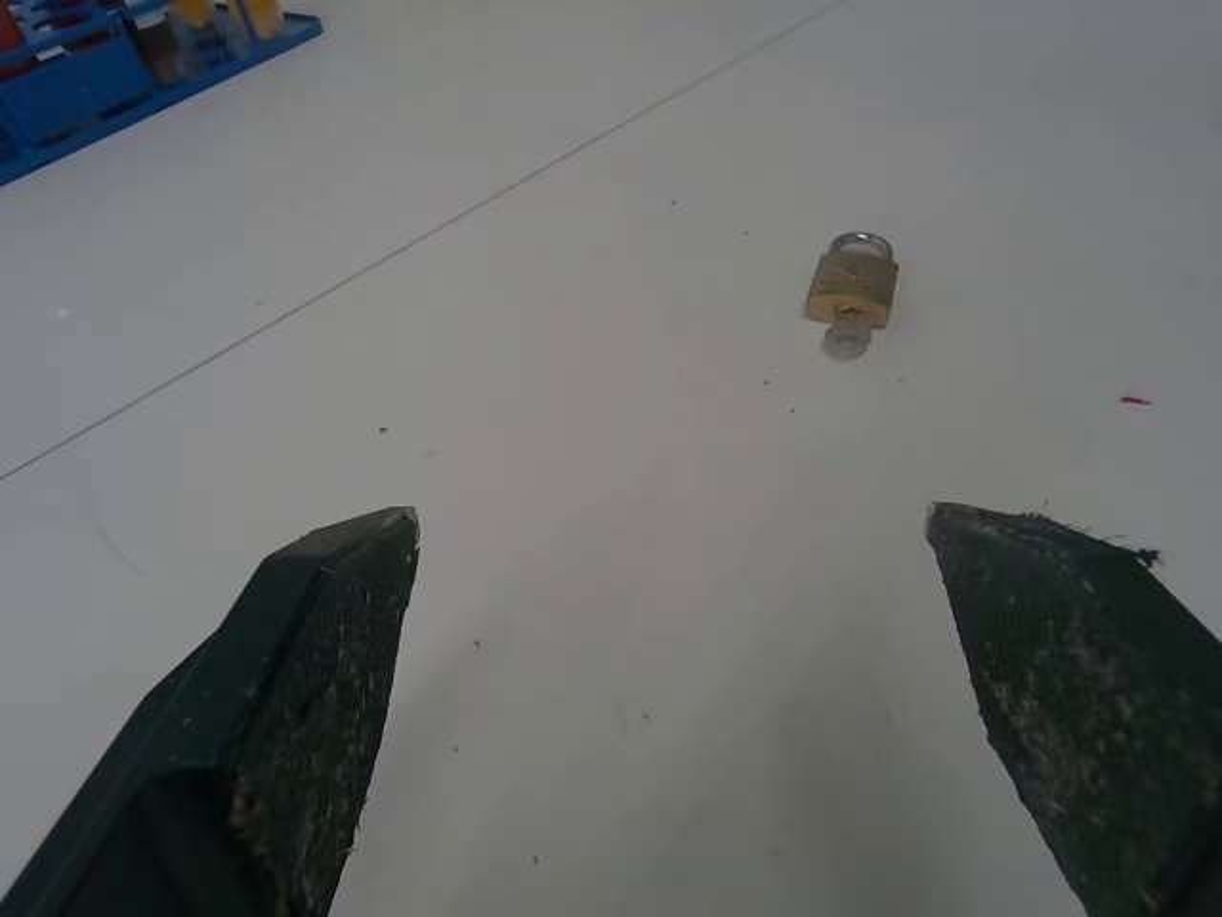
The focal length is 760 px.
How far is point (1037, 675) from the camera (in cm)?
7.7
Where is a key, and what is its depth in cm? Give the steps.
Location: (850, 342)
Endpoints: (821, 341), (867, 346)
Size in the image = sqrt((867 - 821)^2 + (346 - 341)^2) = 46 px
Physical size ≈ 1.3 cm
Depth = focal length * physical size / size in the image = 760 * 1.3 / 46 = 21.5 cm
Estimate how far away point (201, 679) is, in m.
0.061
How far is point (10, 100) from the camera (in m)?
0.367
